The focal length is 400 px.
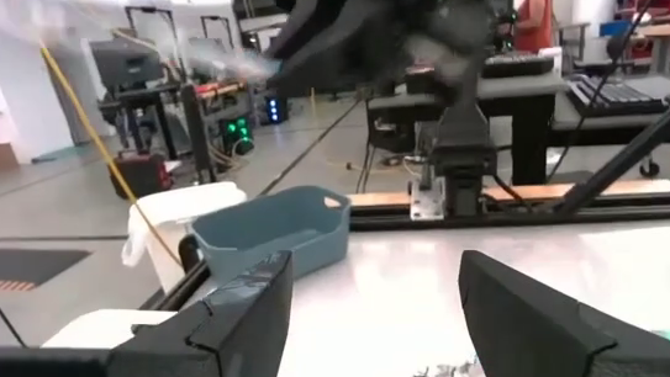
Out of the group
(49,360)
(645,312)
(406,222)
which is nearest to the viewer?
(49,360)

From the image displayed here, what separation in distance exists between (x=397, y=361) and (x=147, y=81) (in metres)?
4.211

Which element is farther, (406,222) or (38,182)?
(38,182)

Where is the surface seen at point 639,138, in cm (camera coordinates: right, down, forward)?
(41.0, -6.7, 53.1)

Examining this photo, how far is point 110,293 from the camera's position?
2.191m

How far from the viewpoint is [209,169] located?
3.745 m

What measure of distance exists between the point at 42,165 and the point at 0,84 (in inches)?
42.19

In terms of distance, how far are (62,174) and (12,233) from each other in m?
1.986

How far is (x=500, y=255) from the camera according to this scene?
0.513 m

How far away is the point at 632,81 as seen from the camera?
109.4 cm

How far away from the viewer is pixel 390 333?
40.2cm

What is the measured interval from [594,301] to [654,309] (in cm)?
5.0

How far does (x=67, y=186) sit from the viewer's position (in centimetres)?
452.5

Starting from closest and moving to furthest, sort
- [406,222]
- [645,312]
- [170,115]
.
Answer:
[645,312] < [406,222] < [170,115]

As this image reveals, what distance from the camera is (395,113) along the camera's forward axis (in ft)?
3.376

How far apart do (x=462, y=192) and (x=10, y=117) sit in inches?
249.68

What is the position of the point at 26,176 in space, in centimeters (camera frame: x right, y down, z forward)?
(-387.5, -14.4, 501.8)

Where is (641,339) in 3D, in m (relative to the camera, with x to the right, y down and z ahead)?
(0.046, 0.023, 0.059)

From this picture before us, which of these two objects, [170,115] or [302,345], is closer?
[302,345]

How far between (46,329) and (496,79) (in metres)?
2.265

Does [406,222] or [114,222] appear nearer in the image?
[406,222]

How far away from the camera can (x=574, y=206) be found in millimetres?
559

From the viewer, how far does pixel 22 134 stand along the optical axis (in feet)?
17.294
